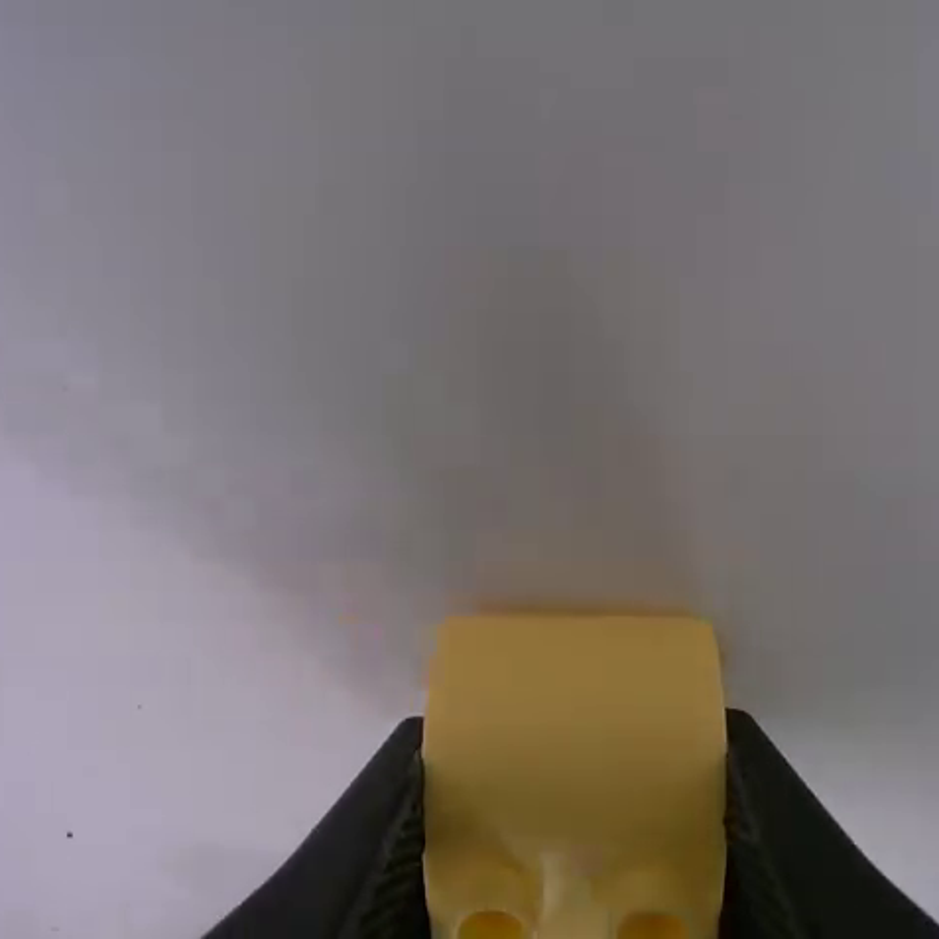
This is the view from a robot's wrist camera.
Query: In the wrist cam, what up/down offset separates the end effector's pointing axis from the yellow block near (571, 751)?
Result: 1.0 cm up.
